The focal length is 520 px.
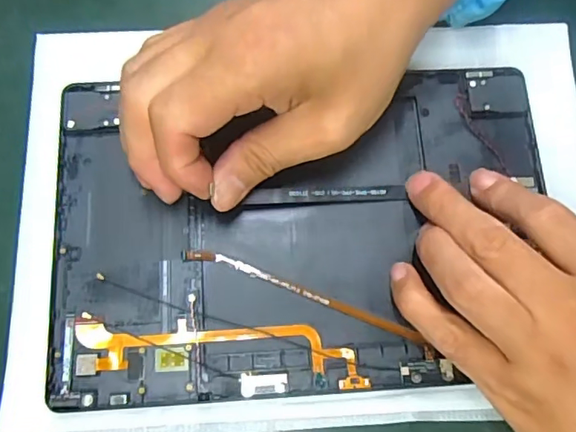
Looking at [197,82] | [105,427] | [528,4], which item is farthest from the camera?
[528,4]

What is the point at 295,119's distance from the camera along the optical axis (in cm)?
22.2

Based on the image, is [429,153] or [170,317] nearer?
[170,317]

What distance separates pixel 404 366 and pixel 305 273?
0.06m

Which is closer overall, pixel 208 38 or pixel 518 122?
pixel 208 38

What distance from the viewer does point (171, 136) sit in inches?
7.77

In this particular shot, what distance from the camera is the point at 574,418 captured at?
0.647 feet

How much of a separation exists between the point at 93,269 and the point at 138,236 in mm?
25

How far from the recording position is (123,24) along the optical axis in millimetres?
275

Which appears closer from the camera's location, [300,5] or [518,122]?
[300,5]

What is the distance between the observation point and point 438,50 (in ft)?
0.91

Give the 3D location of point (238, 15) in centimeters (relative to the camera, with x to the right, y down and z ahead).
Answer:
(-1.9, -7.8, 20.2)

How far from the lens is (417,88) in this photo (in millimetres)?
270

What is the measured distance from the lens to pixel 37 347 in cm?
23.3

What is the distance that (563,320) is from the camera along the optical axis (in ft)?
0.66

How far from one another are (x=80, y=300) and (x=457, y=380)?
0.17 m

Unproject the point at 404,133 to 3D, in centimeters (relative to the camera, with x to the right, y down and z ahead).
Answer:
(6.0, -4.2, 26.7)

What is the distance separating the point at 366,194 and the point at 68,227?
14.3 cm

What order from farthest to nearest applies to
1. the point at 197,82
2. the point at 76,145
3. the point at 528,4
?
1. the point at 528,4
2. the point at 76,145
3. the point at 197,82

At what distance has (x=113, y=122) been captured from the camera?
25.8 centimetres

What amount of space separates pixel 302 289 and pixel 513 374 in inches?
3.73

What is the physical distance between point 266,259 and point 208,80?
0.298 ft

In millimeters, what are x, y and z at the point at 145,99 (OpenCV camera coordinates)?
(-56, -46, 204)
